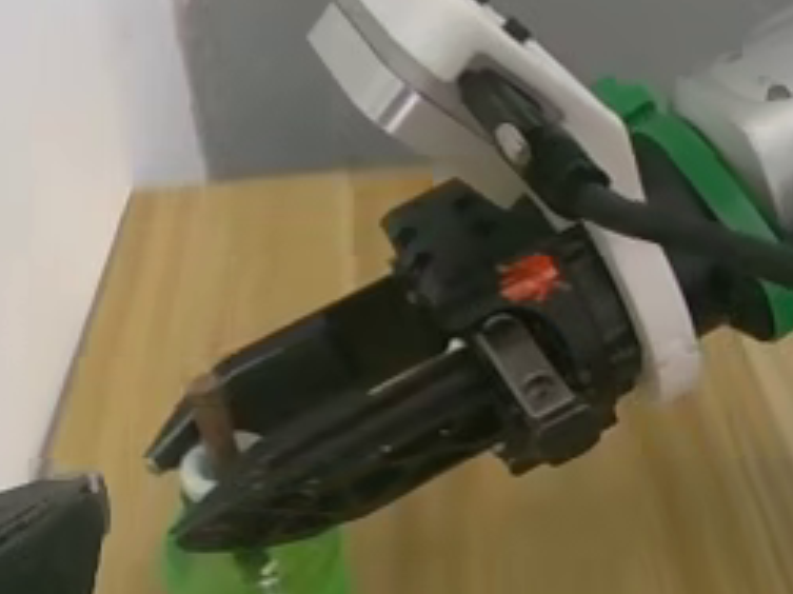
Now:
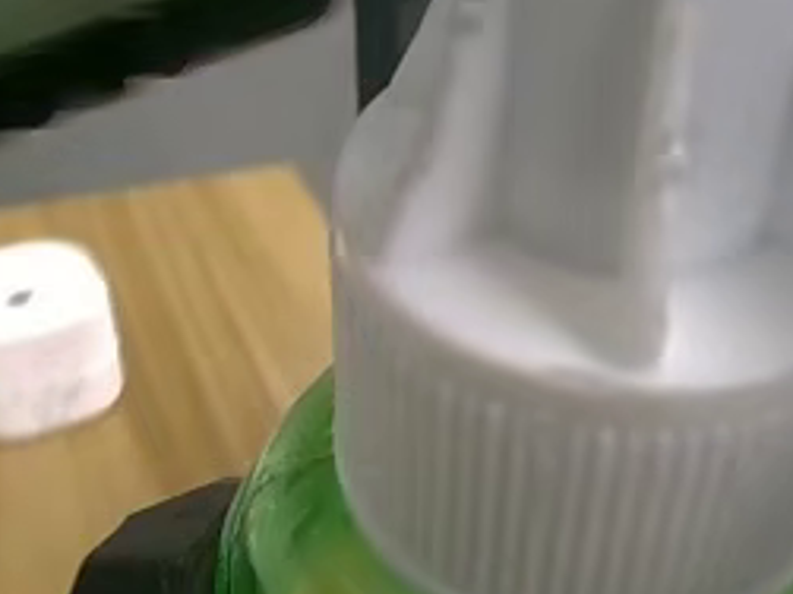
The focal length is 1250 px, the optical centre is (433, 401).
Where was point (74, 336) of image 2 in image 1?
hidden
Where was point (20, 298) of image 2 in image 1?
hidden
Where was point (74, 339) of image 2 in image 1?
hidden
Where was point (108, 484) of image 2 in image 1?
hidden
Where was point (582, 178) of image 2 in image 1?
out of view
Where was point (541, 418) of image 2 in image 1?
out of view
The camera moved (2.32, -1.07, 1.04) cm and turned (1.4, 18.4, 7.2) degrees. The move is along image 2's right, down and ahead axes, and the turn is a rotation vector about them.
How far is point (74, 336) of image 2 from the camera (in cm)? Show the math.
In image 1: hidden, so can't triangulate
Depth ≈ 38.3 cm
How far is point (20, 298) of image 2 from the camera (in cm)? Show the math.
In image 1: hidden, so can't triangulate
Depth ≈ 38.1 cm
